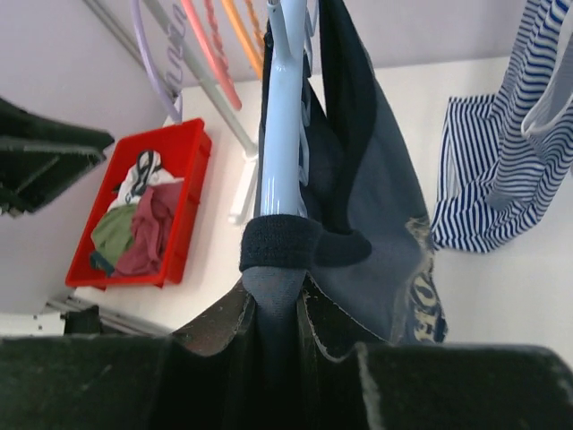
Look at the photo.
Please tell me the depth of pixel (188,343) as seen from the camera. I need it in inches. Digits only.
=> 2.6
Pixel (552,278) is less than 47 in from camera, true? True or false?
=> True
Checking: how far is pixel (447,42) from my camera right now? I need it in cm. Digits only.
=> 74.1
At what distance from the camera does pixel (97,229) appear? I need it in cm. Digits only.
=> 82.6
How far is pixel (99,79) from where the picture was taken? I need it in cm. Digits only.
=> 96.4
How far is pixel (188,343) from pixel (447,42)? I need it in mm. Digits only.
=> 863
